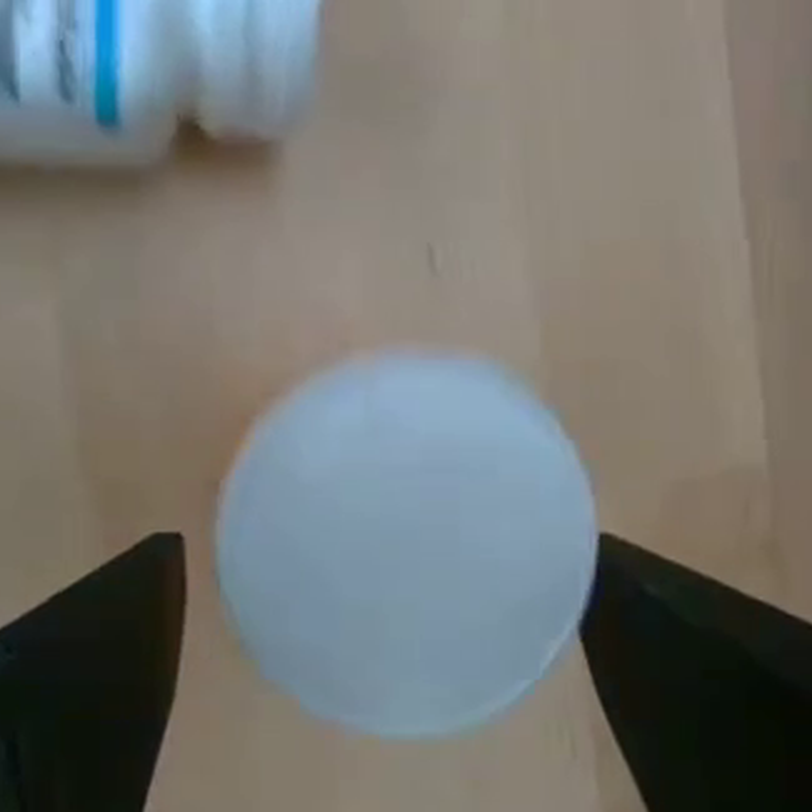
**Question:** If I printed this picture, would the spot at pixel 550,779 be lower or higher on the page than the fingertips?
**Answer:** lower

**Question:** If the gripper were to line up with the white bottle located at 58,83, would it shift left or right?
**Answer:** left

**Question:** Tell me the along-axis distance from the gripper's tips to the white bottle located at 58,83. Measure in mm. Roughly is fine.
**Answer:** 26mm

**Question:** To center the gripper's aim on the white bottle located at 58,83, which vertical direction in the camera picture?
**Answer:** up

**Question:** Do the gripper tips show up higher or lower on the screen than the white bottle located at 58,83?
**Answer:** lower

